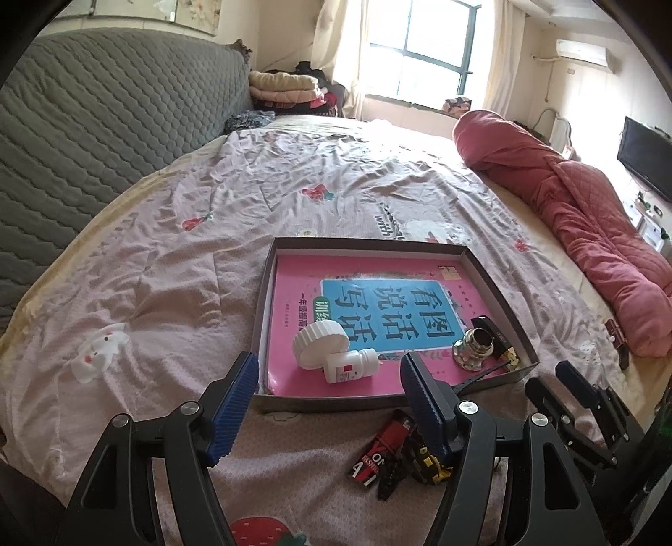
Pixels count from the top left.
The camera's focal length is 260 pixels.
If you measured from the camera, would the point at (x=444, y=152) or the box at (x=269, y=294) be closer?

box at (x=269, y=294)

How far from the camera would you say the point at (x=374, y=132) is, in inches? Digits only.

46.3

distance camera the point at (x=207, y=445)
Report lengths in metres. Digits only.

0.061

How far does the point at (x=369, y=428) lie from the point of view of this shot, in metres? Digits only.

0.201

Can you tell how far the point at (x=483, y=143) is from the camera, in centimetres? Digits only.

79.7

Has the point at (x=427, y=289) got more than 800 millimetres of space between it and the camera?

no

